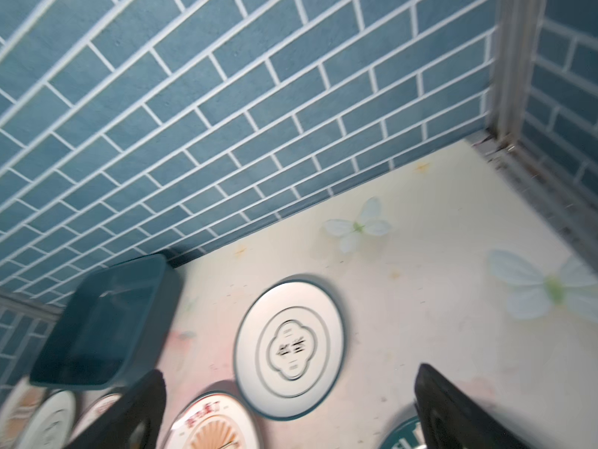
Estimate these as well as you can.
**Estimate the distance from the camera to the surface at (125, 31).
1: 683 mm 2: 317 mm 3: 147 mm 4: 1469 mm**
2

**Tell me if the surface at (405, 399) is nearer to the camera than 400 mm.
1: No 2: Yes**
2

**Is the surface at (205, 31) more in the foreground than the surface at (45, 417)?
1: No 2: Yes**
2

